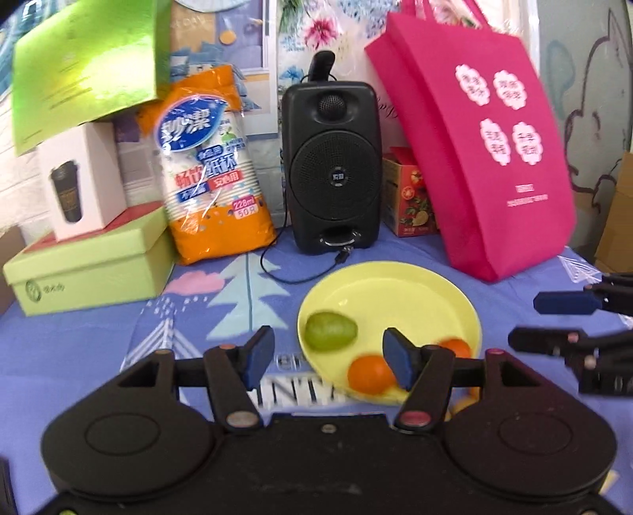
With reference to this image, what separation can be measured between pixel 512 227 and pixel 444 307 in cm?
17.0

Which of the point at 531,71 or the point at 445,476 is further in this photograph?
the point at 531,71

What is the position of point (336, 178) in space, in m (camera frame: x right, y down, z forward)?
(0.015, -0.113, 0.388)

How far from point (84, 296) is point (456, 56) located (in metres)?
0.69

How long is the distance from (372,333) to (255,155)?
1.168 ft

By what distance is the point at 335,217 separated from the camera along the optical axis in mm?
414

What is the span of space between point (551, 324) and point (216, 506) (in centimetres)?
41.3

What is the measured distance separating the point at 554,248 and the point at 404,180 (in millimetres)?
303

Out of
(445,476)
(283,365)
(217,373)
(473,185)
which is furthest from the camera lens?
(473,185)

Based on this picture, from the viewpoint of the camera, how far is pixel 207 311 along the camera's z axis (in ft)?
1.12

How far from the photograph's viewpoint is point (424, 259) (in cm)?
42.3

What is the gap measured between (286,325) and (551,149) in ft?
1.81

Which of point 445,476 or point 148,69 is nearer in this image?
point 445,476

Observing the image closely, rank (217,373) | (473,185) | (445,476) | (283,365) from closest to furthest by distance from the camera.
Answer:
(445,476)
(217,373)
(283,365)
(473,185)

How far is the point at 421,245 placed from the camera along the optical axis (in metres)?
0.46

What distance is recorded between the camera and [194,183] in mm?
386

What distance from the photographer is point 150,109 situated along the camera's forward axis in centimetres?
33.6

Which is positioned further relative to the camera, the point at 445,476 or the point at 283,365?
the point at 283,365

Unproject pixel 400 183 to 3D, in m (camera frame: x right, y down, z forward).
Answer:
(0.115, -0.122, 0.435)

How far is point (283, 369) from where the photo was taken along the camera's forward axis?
0.27 m

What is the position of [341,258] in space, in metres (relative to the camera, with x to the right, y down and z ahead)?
(0.023, -0.006, 0.425)

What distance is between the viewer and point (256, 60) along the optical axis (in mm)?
393

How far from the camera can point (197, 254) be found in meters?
0.41
